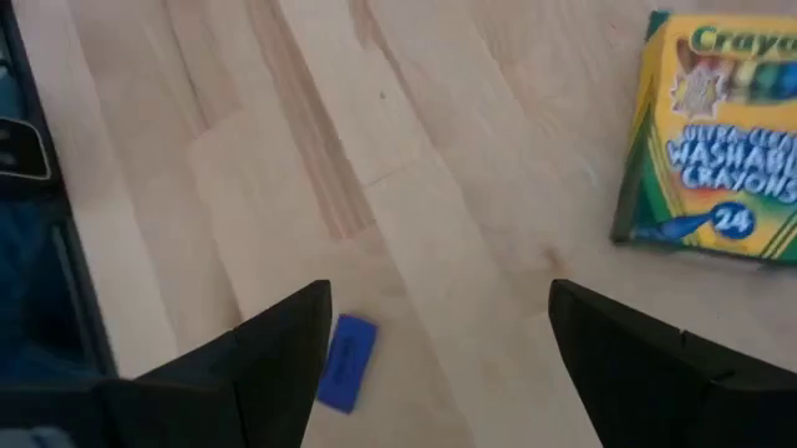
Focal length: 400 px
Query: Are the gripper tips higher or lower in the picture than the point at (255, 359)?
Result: In the picture, the gripper tips appear higher than the point at (255, 359).
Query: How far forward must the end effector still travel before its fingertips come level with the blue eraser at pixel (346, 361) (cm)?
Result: Around 7.3 cm to go.
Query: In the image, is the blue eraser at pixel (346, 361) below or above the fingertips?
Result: In the image, the blue eraser at pixel (346, 361) is below the fingertips.
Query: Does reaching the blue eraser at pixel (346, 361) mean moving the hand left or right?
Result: That's left.
